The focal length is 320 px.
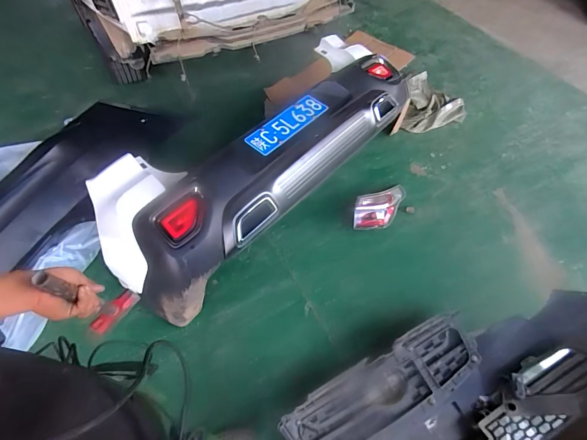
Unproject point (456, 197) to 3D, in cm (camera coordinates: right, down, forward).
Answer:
(88.5, -12.4, 175.6)

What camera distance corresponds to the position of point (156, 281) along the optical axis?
3.999 feet

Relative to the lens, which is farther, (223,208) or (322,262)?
(322,262)

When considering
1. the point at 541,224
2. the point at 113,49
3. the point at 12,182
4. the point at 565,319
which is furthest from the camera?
the point at 113,49

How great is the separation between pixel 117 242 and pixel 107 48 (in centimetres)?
120.0

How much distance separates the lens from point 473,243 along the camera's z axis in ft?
5.38

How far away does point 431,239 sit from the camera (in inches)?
64.65

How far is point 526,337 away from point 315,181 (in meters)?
1.02

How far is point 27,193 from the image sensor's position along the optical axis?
1.52 meters

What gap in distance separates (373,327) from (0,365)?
4.231 feet

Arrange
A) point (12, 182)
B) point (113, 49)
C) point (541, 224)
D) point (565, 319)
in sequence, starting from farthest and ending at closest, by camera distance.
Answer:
1. point (113, 49)
2. point (541, 224)
3. point (12, 182)
4. point (565, 319)

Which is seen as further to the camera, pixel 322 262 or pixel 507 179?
pixel 507 179

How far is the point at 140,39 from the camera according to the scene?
1.64 m

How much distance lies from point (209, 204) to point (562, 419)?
143.6cm

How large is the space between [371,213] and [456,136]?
0.86 metres

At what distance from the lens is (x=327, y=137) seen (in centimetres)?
137.7

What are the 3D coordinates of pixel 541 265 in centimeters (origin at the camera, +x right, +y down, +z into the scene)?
(120.9, 21.9, 157.1)

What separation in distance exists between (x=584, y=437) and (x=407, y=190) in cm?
118.8

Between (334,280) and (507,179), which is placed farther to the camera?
(507,179)

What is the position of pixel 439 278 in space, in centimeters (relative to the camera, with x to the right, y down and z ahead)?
(69.2, 27.8, 152.9)

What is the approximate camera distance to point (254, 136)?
4.588 feet

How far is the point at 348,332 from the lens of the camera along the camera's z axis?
138.7 centimetres

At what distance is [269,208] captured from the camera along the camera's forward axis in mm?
1266
